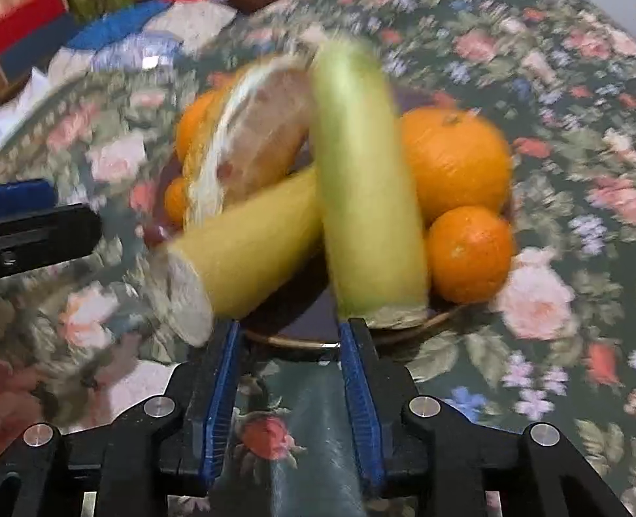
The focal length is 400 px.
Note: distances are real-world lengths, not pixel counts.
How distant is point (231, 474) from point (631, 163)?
0.33m

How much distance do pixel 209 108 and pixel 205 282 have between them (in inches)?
3.43

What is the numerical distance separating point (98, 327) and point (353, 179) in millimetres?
134

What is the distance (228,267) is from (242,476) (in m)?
0.08

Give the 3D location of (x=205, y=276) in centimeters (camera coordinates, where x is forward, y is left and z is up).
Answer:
(12.2, 3.5, -0.6)

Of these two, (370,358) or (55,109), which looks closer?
(370,358)

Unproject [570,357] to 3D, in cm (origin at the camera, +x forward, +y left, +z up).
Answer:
(15.0, -11.2, -4.5)

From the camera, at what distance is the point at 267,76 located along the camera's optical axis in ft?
0.56

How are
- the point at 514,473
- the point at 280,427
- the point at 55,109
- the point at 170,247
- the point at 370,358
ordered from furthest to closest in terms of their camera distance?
the point at 55,109
the point at 280,427
the point at 170,247
the point at 370,358
the point at 514,473

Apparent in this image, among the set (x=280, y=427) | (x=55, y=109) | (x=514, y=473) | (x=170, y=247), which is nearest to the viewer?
(x=514, y=473)

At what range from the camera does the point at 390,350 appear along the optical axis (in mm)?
159

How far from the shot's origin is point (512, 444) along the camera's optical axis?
74 millimetres

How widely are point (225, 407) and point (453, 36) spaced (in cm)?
40.0

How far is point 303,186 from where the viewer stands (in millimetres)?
162

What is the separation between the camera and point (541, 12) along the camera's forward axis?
0.37 metres

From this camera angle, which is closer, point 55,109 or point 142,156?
point 142,156

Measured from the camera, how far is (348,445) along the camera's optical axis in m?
0.14

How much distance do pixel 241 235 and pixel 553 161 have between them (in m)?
0.21

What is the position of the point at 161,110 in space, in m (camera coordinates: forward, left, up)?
(0.271, 0.116, 0.110)

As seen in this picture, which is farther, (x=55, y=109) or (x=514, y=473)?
(x=55, y=109)

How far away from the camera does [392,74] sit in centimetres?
32.1

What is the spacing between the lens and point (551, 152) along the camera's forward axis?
0.782 feet

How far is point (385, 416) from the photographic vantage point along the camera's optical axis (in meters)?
0.08
